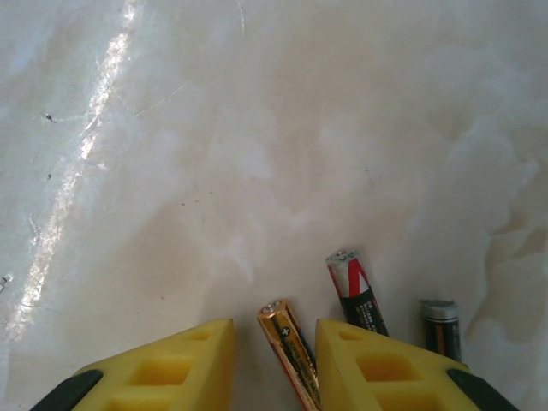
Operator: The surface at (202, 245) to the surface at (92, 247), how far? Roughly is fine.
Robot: 3 centimeters
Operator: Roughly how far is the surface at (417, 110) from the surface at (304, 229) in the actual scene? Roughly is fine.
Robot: 5 centimeters
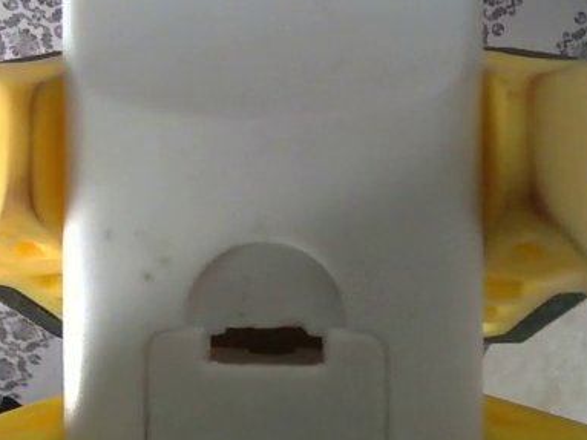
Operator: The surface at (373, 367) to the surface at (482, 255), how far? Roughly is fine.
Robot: 2 centimeters
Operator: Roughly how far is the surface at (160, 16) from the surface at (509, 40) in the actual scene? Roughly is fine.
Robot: 69 centimeters
